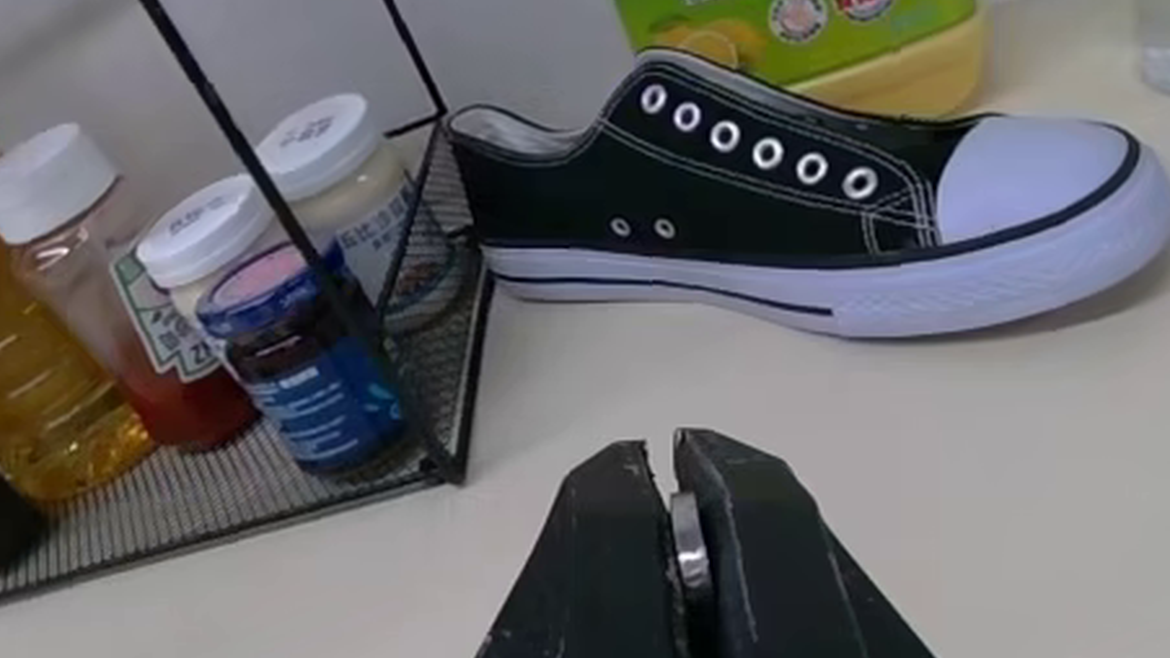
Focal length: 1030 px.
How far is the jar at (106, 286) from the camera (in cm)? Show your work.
Actual span ≈ 14.7 cm
Edge pixels: (19, 145), (206, 447)
Span in the image = sqrt((206 - 19)^2 + (447 - 145)^2) = 355 px
Depth = focal length * actual span / span in the image = 1030 * 14.7 / 355 = 42.7 cm
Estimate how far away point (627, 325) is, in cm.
40.9
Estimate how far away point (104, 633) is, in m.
0.395
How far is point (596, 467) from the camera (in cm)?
8.7
